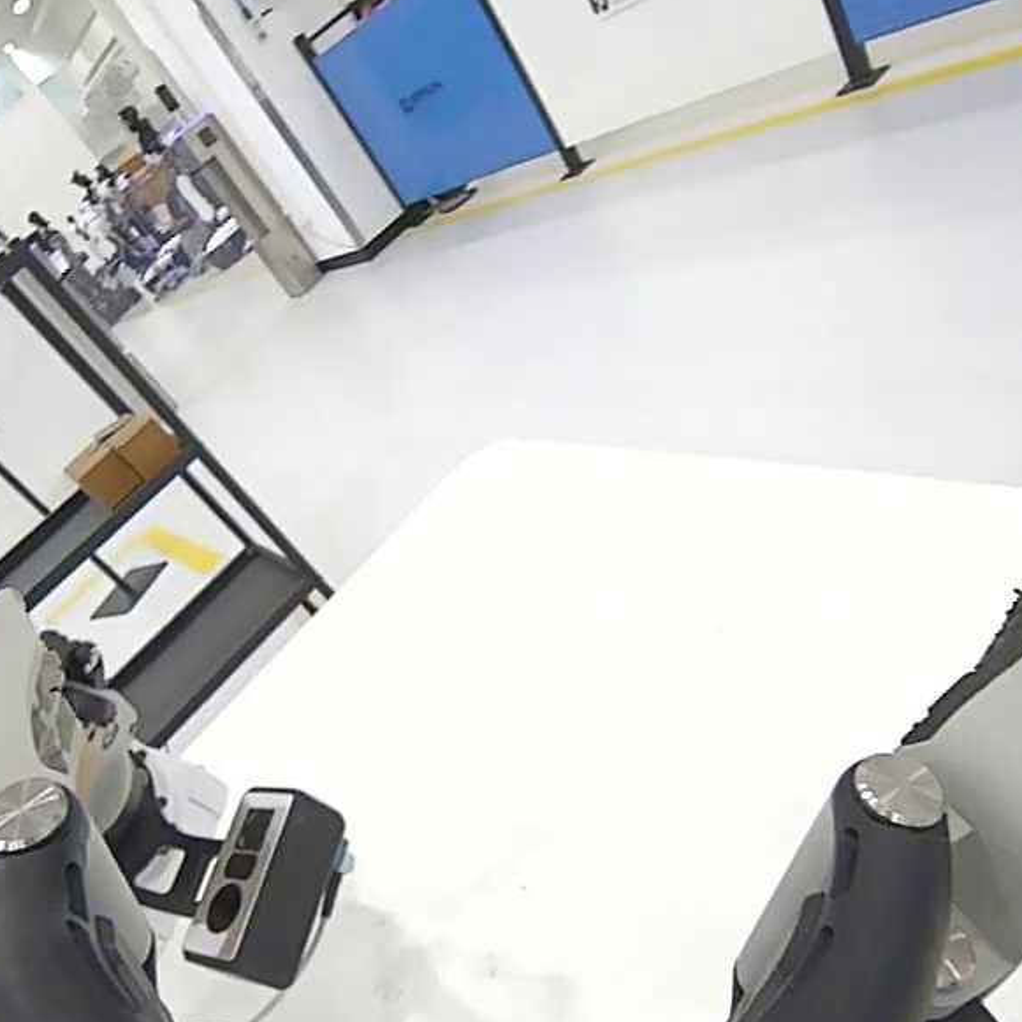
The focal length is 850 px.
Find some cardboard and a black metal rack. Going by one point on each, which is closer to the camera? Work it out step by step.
Cardboard: pixel (129, 449), depth ≈ 147.9 cm
Black metal rack: pixel (192, 657), depth ≈ 167.4 cm
Depths: 147.9 < 167.4
Closer to the camera: cardboard
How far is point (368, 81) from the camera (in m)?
4.23
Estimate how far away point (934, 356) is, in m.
1.64
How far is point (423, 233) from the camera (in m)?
4.70
